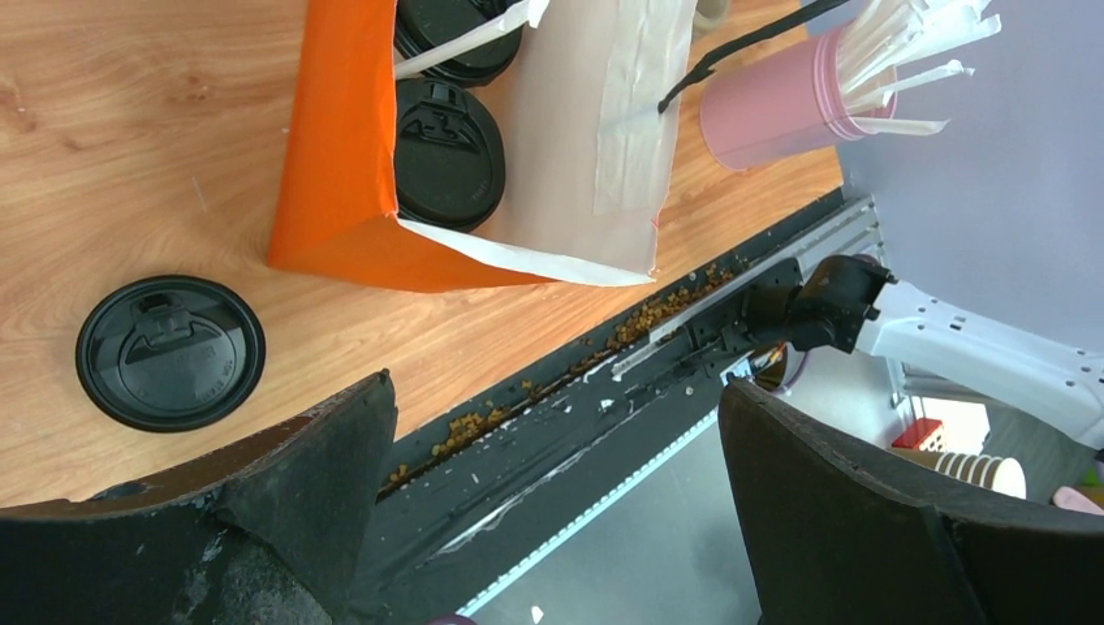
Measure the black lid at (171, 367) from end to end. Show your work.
Real size ~ 9.1 cm
Endpoints: (171, 276), (171, 431)
Apparent size = 431 - 276 = 155 px
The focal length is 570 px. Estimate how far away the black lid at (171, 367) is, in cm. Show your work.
Distance = focal length * real size / apparent size = 570 * 9.1 / 155 = 33.5 cm
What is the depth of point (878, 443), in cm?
81.7
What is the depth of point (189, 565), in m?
0.065
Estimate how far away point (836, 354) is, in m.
0.758
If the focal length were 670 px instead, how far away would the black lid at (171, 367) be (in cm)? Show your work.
Distance = focal length * real size / apparent size = 670 * 9.1 / 155 = 39.3 cm
